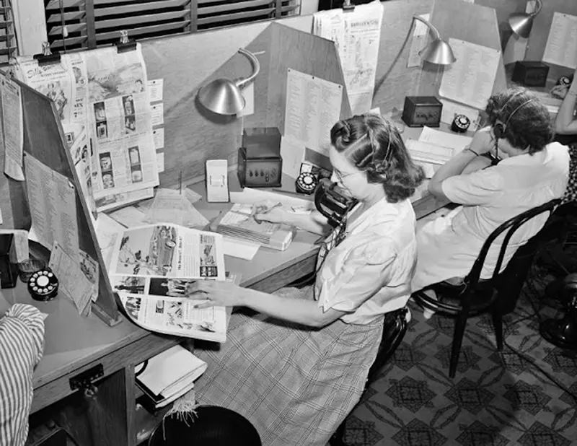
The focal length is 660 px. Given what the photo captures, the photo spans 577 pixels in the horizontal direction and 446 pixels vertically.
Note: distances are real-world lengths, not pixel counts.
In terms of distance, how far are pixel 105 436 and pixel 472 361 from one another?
1.56 m

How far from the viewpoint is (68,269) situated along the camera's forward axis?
1.83 m

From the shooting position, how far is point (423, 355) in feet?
9.33

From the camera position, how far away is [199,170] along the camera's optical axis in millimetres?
2535

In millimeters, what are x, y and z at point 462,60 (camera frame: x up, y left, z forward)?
(797, -858, 3248)

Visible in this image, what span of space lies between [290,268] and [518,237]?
0.91 meters

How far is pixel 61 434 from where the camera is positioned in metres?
1.76

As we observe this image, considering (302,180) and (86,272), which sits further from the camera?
(302,180)

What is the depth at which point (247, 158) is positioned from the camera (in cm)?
249

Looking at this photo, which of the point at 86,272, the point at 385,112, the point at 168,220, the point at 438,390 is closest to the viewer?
the point at 86,272

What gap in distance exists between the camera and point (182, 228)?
210 cm

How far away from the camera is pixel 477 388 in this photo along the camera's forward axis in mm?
2701

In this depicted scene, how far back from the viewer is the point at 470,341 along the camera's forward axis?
295 centimetres

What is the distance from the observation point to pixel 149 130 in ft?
7.32

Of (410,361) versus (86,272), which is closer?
(86,272)

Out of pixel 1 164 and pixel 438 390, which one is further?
pixel 438 390

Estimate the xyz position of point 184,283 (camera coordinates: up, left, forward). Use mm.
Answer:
(-172, 298, 1887)

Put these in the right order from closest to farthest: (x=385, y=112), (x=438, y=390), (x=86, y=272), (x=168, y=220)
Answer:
(x=86, y=272) < (x=168, y=220) < (x=438, y=390) < (x=385, y=112)

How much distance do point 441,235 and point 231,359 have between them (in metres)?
1.02

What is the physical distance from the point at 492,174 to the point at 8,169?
1.62 meters

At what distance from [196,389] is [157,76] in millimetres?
1030

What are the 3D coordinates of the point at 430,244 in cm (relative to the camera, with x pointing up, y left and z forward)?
(-8, -57, 263)

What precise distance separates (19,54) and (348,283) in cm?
160
